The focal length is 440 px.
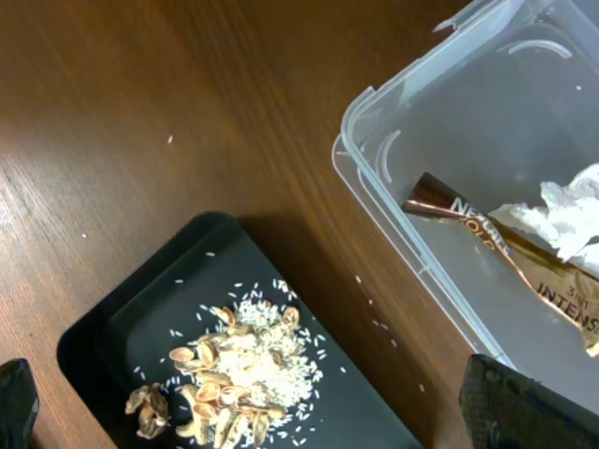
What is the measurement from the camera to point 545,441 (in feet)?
0.243

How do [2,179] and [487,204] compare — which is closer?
[487,204]

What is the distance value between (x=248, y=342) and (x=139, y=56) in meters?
0.248

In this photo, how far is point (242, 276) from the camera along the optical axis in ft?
1.121

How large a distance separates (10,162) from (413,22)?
351 millimetres

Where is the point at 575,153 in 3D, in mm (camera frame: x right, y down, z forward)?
(188, -49, 321)

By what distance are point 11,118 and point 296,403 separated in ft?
1.122

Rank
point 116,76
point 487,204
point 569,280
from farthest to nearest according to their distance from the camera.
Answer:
point 116,76, point 487,204, point 569,280

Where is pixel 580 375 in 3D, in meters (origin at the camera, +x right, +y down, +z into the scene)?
(0.195, 0.106, 0.327)

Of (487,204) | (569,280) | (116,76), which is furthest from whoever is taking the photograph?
(116,76)

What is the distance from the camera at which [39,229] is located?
0.360m

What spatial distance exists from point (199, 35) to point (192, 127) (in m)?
0.073

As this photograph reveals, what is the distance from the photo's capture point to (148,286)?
34.9 cm

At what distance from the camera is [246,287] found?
0.342 metres

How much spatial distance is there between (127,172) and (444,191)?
24.3cm

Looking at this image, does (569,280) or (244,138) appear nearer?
(569,280)

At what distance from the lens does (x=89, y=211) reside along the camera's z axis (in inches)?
14.02

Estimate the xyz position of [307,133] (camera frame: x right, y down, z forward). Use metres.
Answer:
(0.005, -0.070, 0.340)

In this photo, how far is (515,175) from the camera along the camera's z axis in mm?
324

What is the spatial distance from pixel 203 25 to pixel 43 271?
24.8 centimetres

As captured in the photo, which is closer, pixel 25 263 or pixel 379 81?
pixel 379 81

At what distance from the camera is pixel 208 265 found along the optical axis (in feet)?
1.130

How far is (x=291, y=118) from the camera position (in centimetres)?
34.0
